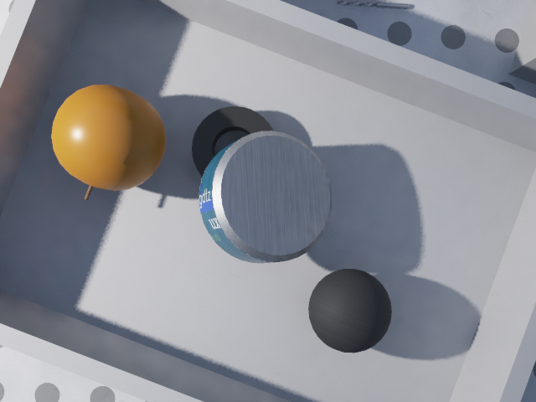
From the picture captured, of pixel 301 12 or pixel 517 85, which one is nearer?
pixel 301 12

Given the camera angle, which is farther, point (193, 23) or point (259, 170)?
point (193, 23)

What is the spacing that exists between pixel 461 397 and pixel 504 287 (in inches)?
3.25

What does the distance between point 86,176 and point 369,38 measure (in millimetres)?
199

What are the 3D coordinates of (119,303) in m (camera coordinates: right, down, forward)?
(-0.109, 0.075, 0.435)

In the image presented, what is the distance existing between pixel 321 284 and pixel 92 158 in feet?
0.558

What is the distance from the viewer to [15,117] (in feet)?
1.317

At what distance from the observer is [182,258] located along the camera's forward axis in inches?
17.19

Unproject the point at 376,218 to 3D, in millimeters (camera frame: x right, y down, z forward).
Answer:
(80, 13, 439)

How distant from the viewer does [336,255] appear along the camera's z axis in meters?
0.438

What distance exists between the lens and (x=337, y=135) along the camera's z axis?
44.1 centimetres

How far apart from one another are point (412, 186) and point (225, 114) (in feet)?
0.483

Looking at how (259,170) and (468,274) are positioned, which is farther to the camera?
(468,274)

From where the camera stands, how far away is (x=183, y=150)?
43.9 centimetres

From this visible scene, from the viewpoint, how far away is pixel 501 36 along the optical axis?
0.447 metres

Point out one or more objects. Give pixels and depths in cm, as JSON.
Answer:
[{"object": "ball", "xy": [350, 311], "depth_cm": 38.1}]

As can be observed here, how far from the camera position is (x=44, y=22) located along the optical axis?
1.284 ft

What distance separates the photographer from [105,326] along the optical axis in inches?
17.10
